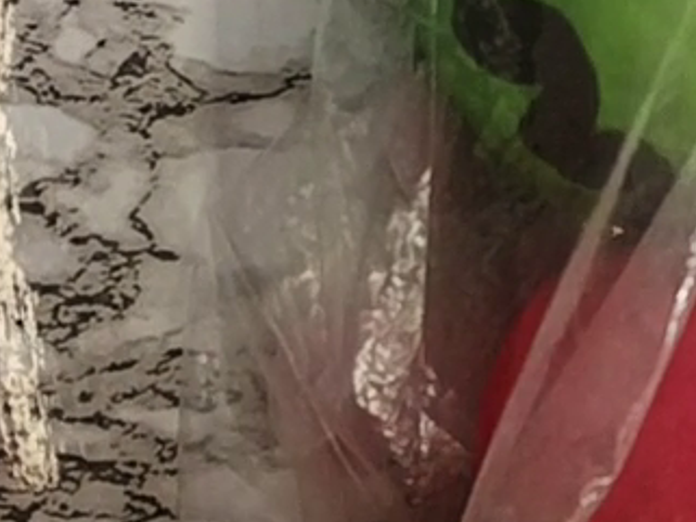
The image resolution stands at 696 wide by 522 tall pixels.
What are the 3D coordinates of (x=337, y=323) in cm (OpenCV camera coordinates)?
(-0.2, 0.9, 10.5)

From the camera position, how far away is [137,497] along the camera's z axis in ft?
0.28

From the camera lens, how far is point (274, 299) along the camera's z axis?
9.9cm

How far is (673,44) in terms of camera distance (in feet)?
0.25

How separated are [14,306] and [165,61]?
3.6 cm

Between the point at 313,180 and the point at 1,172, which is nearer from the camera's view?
the point at 1,172

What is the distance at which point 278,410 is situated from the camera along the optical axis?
3.89 inches

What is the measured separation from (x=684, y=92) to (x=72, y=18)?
0.07m

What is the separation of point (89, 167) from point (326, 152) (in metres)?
0.04

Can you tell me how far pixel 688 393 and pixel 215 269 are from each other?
6.2 centimetres

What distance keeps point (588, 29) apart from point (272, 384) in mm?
62

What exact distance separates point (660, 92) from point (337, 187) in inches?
1.86

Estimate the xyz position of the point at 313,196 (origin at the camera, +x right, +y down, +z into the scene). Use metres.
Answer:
(-0.005, -0.009, 0.103)

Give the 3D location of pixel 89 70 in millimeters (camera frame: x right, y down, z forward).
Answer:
(-32, -23, 84)

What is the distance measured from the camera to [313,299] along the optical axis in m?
0.10

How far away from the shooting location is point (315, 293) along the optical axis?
103 mm

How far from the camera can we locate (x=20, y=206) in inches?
3.13

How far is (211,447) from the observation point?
9.3 cm

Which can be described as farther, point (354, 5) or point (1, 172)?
point (354, 5)

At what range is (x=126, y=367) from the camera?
8.7cm
